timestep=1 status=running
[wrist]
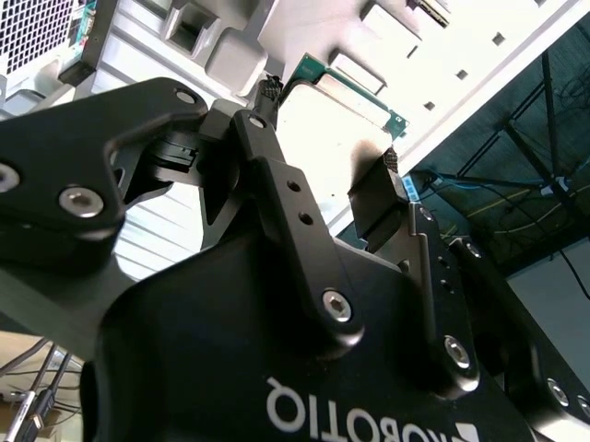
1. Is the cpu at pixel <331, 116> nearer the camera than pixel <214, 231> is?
no
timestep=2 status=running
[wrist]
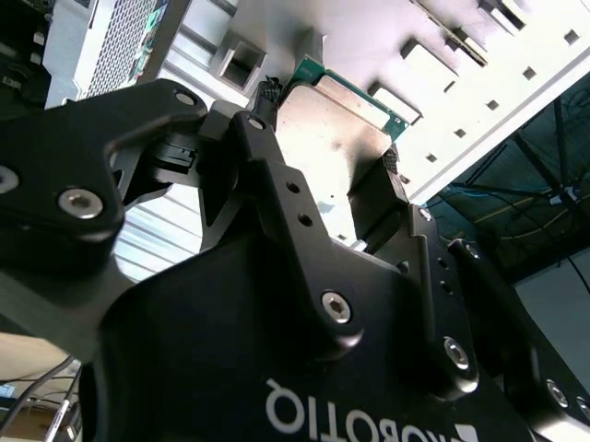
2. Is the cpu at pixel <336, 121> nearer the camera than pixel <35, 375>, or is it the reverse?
the cpu at pixel <336, 121>
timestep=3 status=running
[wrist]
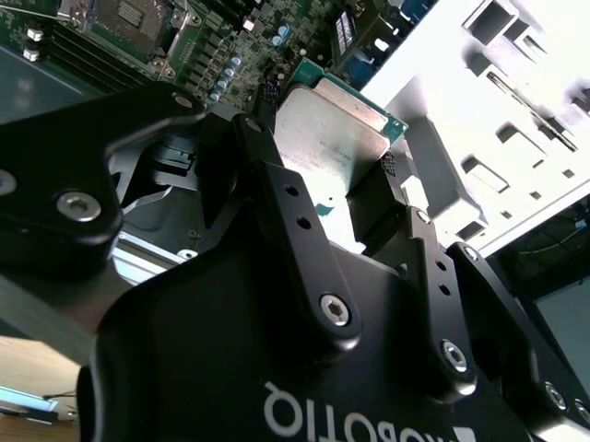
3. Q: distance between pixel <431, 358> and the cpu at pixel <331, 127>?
approximately 9.8 centimetres
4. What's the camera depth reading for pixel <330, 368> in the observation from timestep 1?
approximately 6.8 centimetres
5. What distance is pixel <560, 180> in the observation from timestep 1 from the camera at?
approximately 99.4 centimetres
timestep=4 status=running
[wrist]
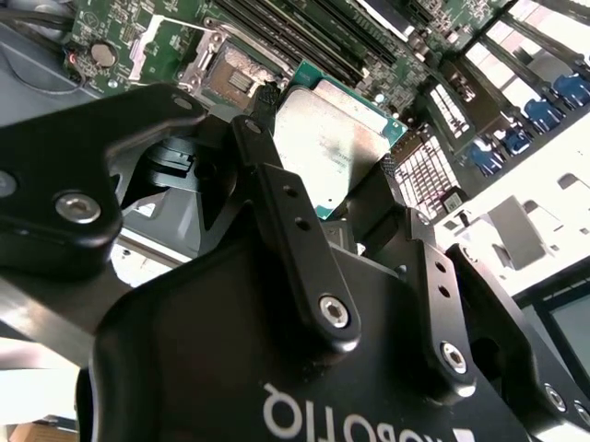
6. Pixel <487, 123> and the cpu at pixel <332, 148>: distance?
approximately 15.4 centimetres
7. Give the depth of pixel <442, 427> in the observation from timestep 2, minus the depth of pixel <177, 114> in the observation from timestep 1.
-2.7 centimetres
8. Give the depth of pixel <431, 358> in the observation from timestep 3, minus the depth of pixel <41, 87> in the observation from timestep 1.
-23.7 centimetres
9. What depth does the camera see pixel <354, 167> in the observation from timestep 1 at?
approximately 15.4 centimetres
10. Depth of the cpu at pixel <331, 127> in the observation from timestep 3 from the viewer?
approximately 14.7 centimetres
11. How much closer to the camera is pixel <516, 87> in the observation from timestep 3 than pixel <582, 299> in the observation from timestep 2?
81.8 centimetres
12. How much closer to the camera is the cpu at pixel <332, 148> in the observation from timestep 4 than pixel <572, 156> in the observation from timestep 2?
118.1 centimetres
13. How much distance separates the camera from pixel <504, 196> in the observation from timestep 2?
approximately 143.4 centimetres
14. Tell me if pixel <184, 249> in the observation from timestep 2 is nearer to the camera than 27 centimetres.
no
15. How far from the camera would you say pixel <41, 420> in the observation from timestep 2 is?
approximately 127.5 centimetres
